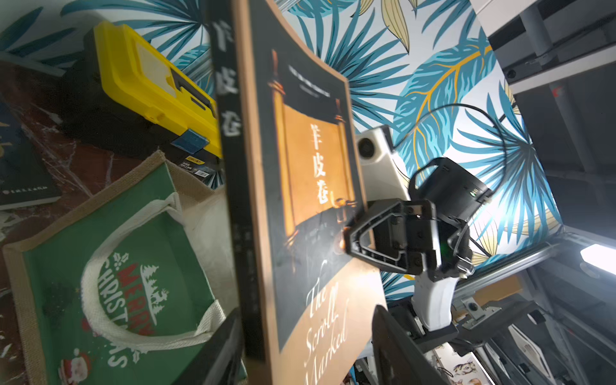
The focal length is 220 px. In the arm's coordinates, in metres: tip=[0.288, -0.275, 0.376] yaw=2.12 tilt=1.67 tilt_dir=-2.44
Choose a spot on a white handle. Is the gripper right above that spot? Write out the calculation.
White handle: at (125, 338)
Where the gripper would land: (290, 322)
Gap right in the image ≈ 0.006 m (measured parallel to the ground, though from here the point appears left of the landing spot)
Gap up in the image ≈ 0.095 m (measured parallel to the ground, though from here the point appears below the landing spot)
Image right, in the arm's axes = (cos(yaw), sin(yaw)) = (cos(2.12), sin(2.12)) = (-0.522, 0.853)
Image up, in the arm's axes = (-sin(yaw), cos(yaw)) = (-0.853, -0.522)
Move = gap right × image right + gap up × image up = 0.006 × (-0.522, 0.853) + 0.095 × (-0.853, -0.522) = (-0.084, -0.044) m
New position = tip + move = (0.288, -0.275) + (-0.084, -0.044) = (0.204, -0.319) m
Distance to move = √((-0.084)² + (-0.044)²) = 0.095 m
Lined up (within 0.02 m)? 0.095 ≥ 0.02, so no
